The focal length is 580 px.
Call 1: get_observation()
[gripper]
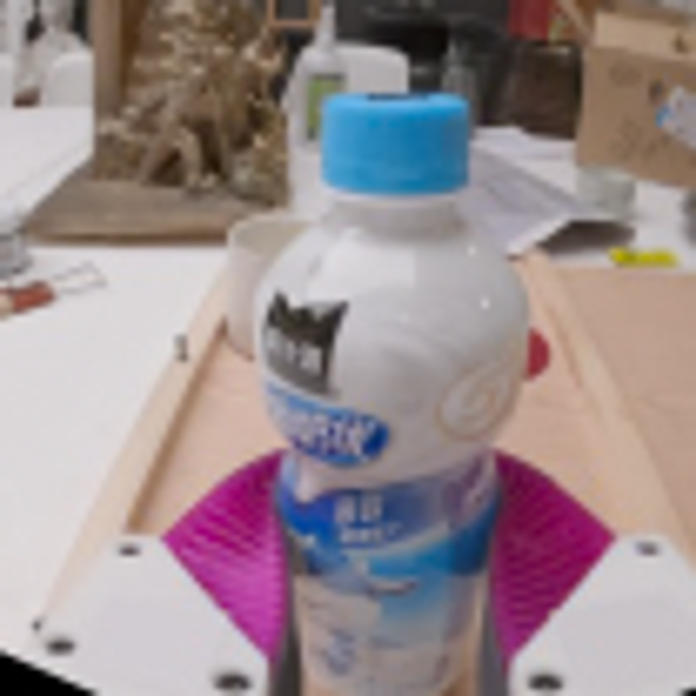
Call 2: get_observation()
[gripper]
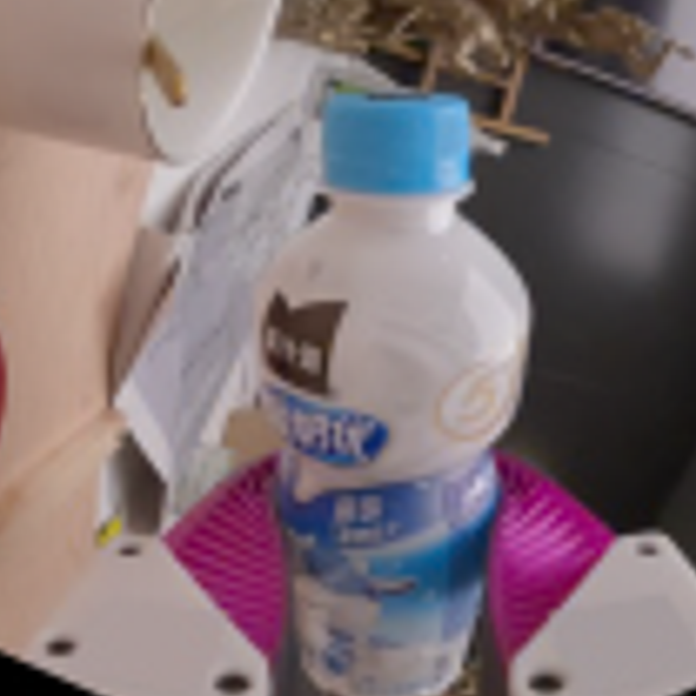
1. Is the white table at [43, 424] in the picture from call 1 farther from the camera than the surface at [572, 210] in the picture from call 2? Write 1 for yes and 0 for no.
0
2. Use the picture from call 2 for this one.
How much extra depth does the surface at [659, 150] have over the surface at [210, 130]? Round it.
approx. 198 centimetres
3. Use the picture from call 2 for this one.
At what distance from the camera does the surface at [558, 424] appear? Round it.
approx. 268 centimetres
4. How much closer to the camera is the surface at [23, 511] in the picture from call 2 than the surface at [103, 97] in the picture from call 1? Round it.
36 centimetres
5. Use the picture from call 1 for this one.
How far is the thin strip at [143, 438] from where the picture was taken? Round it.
approx. 31 centimetres
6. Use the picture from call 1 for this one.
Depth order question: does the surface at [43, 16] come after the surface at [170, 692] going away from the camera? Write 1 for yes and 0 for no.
1
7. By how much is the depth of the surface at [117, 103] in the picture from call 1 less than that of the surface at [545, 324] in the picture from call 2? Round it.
188 centimetres
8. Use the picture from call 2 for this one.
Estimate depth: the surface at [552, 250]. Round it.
approx. 235 centimetres
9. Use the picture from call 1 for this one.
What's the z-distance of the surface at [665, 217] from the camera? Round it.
approx. 73 centimetres
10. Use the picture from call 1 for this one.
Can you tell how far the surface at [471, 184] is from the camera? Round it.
approx. 76 centimetres
